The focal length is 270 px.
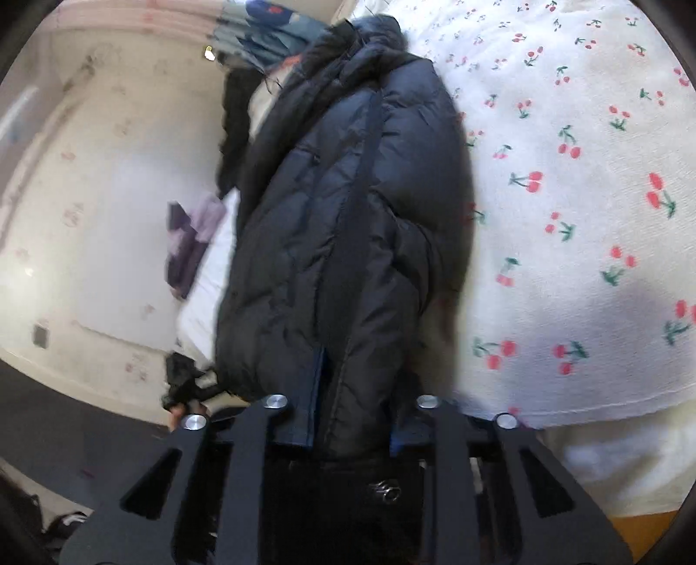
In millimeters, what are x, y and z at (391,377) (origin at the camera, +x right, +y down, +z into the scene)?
(16, 32, 86)

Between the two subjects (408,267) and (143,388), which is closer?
(408,267)

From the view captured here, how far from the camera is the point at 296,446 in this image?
0.206ft

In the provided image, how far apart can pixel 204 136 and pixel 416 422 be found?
4.991 feet

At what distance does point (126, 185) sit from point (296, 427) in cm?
135.4

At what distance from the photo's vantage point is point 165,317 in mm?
890

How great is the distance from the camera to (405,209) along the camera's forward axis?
0.116 metres

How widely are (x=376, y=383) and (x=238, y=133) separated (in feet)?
4.084

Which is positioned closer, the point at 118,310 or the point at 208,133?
the point at 118,310

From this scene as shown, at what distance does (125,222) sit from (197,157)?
0.480 m

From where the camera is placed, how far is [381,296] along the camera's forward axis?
98 millimetres

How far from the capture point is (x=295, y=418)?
72 mm

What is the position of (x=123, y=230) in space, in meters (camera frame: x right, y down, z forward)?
(-0.941, -0.229, 0.834)

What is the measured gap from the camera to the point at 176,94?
102.2 centimetres

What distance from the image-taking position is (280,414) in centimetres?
7.3

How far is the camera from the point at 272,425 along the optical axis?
0.223 feet

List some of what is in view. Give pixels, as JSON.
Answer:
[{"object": "cherry-print cover", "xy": [566, 196]}]
